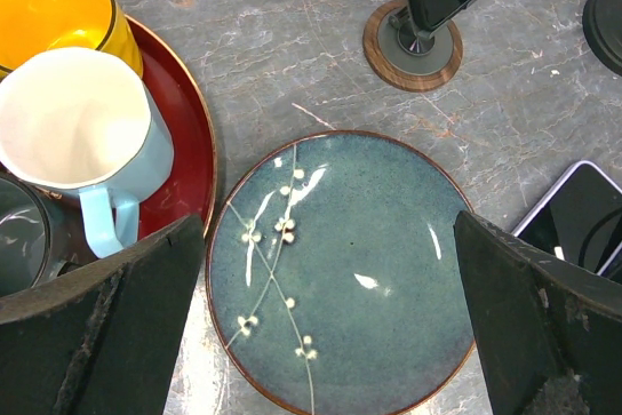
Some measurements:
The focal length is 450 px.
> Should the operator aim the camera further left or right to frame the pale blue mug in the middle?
left
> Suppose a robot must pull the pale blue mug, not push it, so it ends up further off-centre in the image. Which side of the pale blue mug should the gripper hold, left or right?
left
